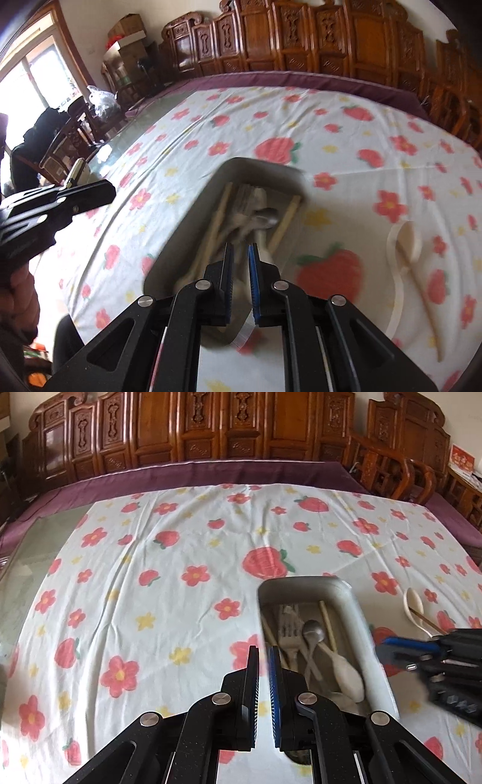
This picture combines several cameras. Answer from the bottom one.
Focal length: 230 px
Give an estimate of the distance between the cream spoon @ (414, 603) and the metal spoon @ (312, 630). around 19.2 centimetres
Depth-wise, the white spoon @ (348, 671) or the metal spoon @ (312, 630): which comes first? the white spoon
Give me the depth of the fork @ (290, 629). around 28.4 centimetres
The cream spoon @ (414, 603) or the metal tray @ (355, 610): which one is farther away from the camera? the cream spoon
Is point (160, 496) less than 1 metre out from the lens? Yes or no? yes
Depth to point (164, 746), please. around 6.3 centimetres
